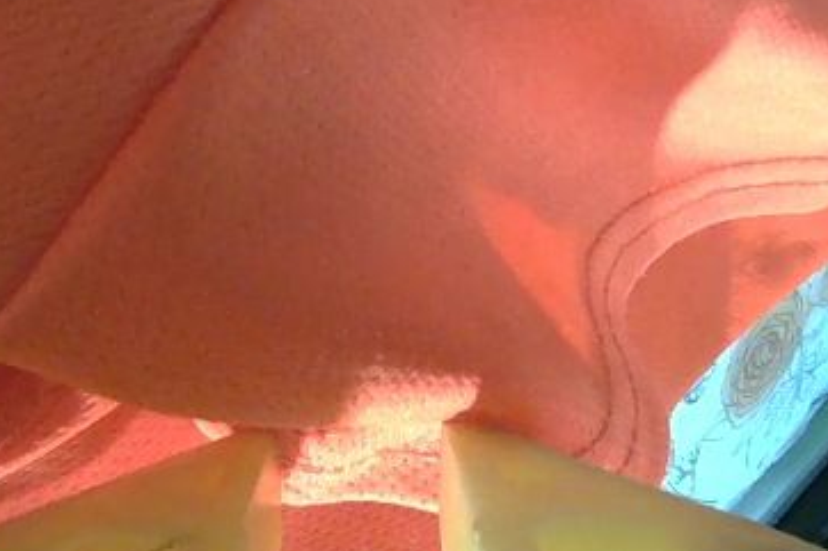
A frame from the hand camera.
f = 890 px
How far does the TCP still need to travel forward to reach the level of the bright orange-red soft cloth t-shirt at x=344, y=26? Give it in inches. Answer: Around 0.7in
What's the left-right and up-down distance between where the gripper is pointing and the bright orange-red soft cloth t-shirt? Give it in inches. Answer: 0.1in to the left; 1.7in up
